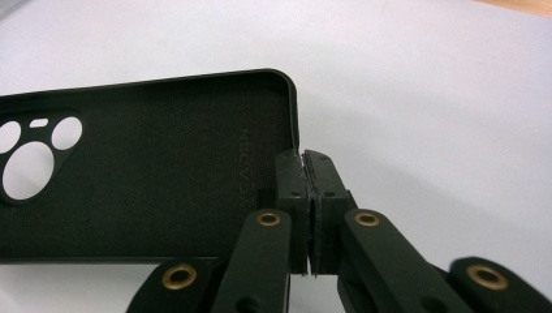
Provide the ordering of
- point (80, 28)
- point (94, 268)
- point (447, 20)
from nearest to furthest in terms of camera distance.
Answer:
point (94, 268) → point (447, 20) → point (80, 28)

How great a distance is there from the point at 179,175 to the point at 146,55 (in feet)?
0.556

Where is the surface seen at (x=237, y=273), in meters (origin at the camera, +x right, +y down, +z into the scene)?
(-0.007, 0.021, 0.050)

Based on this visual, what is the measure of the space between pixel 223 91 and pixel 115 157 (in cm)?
4.9

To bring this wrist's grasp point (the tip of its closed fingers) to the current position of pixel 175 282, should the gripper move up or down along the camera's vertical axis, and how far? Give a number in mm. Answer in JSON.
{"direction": "down", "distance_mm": 18}

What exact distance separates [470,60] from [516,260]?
5.47 inches

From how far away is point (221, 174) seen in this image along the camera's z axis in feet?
0.319

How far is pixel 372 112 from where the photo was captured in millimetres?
188

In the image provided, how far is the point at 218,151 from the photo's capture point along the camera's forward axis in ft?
0.325

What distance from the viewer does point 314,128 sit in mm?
185

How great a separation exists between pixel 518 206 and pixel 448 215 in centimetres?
3.9

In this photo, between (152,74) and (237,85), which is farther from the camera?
(152,74)

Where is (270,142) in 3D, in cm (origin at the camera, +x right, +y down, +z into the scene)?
(-0.2, -0.5, 9.7)

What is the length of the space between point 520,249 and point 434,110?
91 mm

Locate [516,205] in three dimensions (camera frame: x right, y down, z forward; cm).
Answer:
(13.1, 2.7, 15.3)

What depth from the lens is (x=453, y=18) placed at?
0.744 feet

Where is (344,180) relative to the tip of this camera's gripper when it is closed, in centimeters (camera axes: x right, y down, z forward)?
(3.2, 0.8, 5.4)

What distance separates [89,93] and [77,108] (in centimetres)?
1.4

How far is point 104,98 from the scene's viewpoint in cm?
11.7

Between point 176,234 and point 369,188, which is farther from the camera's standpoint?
point 369,188

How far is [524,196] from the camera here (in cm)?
15.5

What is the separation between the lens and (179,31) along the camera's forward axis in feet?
0.780

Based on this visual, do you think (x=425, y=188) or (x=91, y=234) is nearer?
(x=91, y=234)

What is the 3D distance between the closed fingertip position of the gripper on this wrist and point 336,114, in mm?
90

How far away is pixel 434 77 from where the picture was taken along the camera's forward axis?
0.199 m

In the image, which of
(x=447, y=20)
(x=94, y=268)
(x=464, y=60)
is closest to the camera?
(x=94, y=268)

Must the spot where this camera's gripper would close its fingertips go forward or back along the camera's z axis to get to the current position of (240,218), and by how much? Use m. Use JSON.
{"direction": "back", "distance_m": 0.019}
